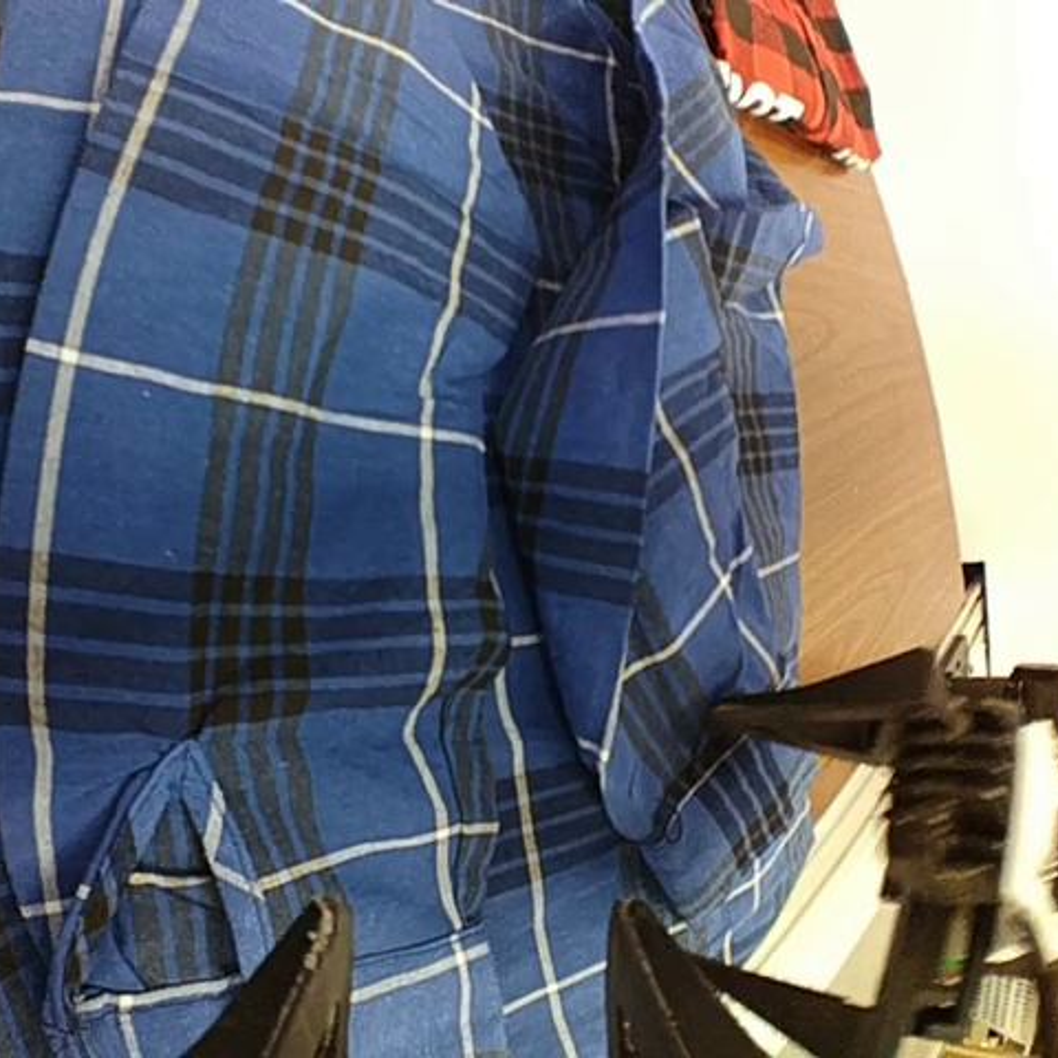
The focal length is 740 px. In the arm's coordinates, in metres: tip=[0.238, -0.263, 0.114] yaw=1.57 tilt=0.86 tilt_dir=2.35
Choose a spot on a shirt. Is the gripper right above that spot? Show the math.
Shirt: pixel (391, 556)
Where the gripper would land: (234, 814)
Error right in the picture ≈ 0.045 m
Error up in the picture ≈ 0.066 m
Picture right, in the arm's axes = (cos(yaw), sin(yaw)) = (cos(1.57), sin(1.57)) = (0.001, 1.000)
Picture up, in the arm's axes = (-sin(yaw), cos(yaw)) = (-1.000, 0.001)
Move = error right * picture right + error up * picture up = 0.045 * (0.001, 1.000) + 0.066 * (-1.000, 0.001) = (-0.066, 0.045) m
Goal = tip + move = (0.238, -0.263) + (-0.066, 0.045) = (0.172, -0.218) m
Length of the move = sqrt((-0.066)^2 + 0.045^2) = 0.080 m
Lined up (within 0.02 m)? 0.080 >= 0.02, so no
